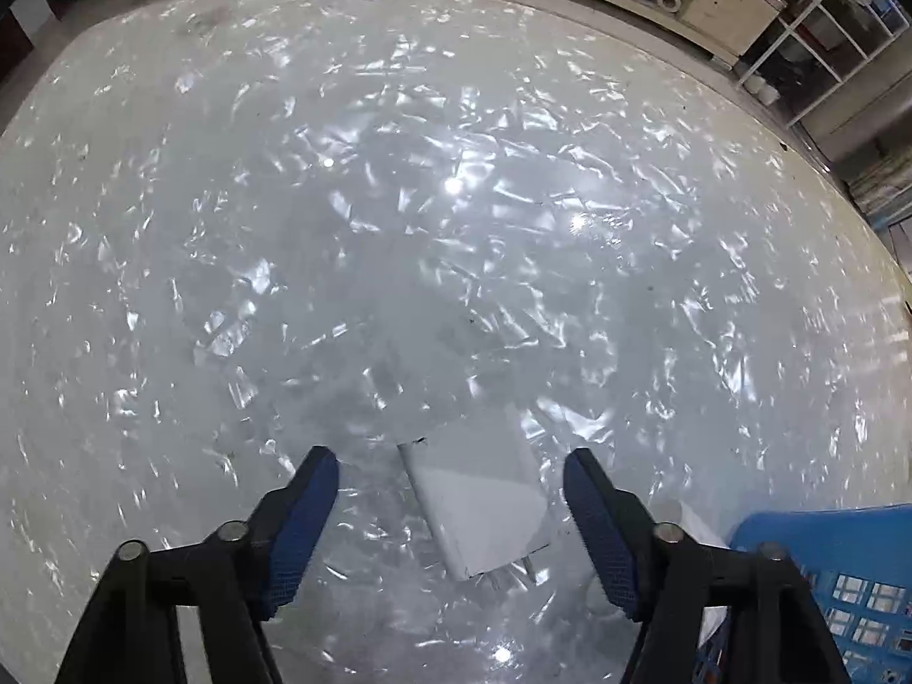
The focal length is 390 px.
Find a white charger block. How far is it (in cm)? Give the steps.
Location: (484, 502)
Opposite edges: (424, 515), (539, 468)
Span in pixels = sqrt((539 - 424)**2 + (515 - 468)**2) = 124 px
Actual span ~ 3.7 cm
Distance from the camera = focal length * actual span / span in pixels = 390 * 3.7 / 124 = 11.6 cm
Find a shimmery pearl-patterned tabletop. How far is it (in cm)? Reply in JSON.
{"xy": [402, 217], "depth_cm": 14.7}
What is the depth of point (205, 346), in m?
0.128
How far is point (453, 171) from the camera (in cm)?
15.4
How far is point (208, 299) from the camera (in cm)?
13.1
